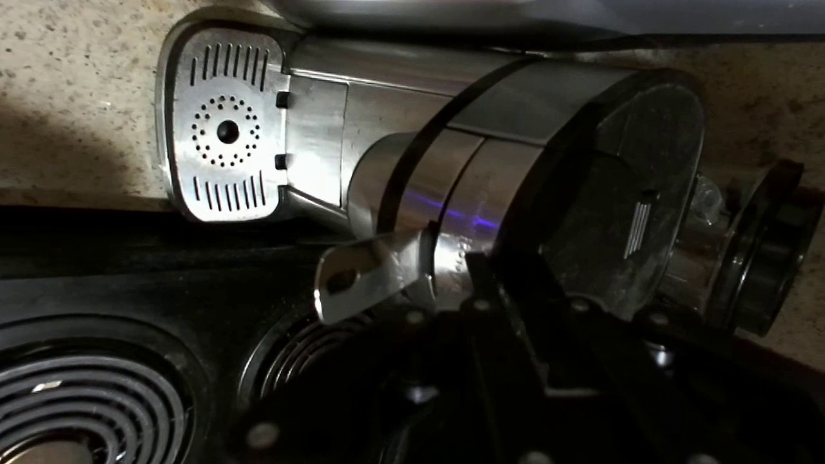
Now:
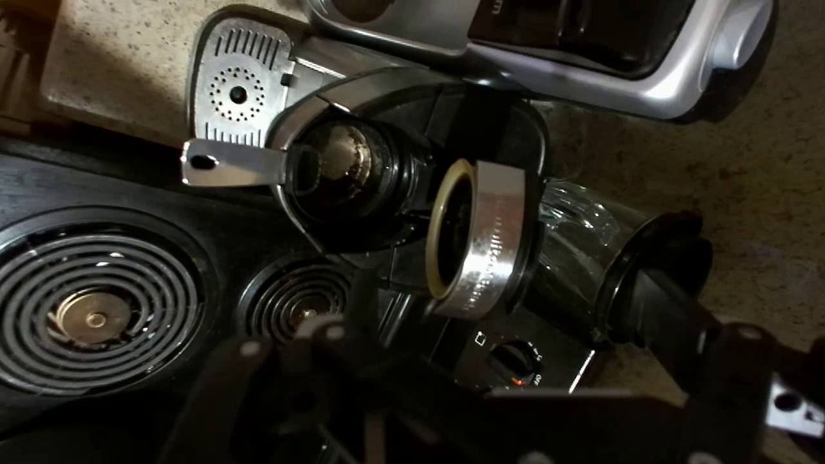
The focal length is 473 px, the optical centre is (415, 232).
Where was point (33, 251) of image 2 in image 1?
out of view
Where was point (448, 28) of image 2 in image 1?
out of view
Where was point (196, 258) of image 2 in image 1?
[169, 353]
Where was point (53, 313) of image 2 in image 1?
out of view
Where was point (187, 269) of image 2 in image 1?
[161, 372]
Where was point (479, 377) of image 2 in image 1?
hidden
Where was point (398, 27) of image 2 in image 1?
out of view
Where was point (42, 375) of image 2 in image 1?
out of view
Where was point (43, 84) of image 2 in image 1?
out of view
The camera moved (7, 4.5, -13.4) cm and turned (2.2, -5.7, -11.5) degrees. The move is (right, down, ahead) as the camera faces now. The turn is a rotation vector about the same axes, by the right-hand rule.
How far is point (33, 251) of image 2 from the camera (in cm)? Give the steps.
Match in image 1: out of view, so can't triangulate
Depth: about 42.5 cm
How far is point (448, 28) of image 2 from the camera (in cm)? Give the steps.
Match in image 1: out of view, so can't triangulate
Depth: about 40.7 cm
